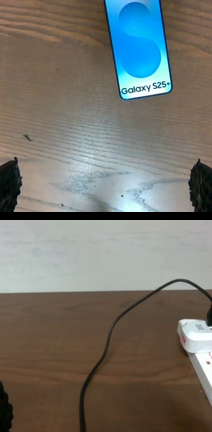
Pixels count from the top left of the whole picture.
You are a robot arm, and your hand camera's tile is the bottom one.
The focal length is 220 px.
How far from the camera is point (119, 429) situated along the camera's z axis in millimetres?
261

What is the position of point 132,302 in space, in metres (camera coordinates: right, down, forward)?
(0.069, -0.062, 0.556)

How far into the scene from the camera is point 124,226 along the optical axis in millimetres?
528

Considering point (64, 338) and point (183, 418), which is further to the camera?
point (64, 338)

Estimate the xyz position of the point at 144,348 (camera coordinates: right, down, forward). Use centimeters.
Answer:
(7.0, 4.1, 38.9)

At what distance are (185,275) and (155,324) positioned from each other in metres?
0.222

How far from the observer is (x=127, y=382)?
32.3 centimetres

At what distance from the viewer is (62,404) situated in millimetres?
295

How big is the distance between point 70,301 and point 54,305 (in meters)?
0.043

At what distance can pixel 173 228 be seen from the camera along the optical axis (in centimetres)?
52.5

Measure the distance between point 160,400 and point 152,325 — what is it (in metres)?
0.194

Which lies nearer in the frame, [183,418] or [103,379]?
[183,418]

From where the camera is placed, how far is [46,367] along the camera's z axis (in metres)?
0.358

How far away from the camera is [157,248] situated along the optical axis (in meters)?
0.553

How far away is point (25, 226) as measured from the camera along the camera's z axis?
53.7cm

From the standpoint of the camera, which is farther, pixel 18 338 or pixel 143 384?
pixel 18 338

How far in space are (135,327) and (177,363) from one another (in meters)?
0.129
